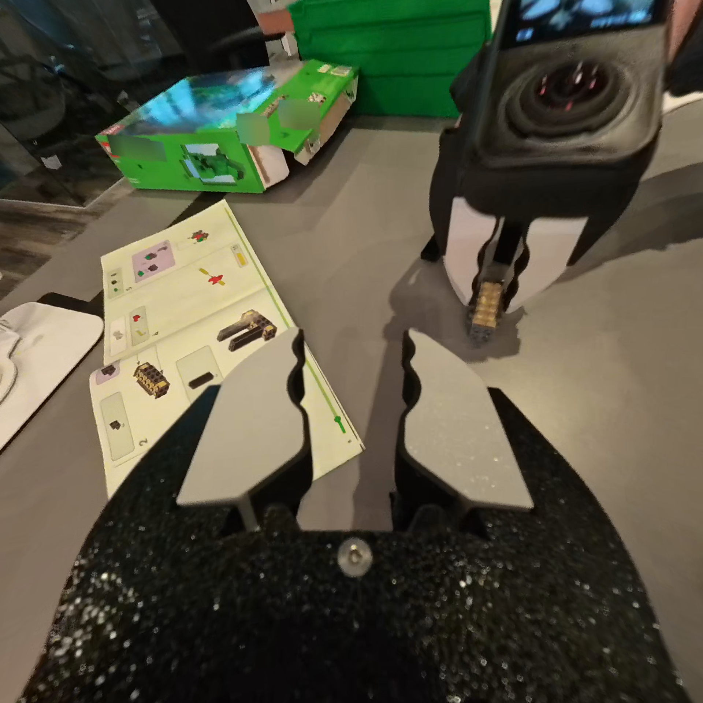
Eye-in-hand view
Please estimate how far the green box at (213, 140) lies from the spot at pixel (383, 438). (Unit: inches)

Looks like 16 inches.

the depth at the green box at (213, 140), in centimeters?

Somewhere near 36 centimeters.

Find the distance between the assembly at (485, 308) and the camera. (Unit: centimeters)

Close to 22 centimeters.

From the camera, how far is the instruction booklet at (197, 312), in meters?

Its depth is about 0.30 meters.

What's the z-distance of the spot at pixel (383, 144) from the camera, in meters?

Its depth is about 0.42 meters.

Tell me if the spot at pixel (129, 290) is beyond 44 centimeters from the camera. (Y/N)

N

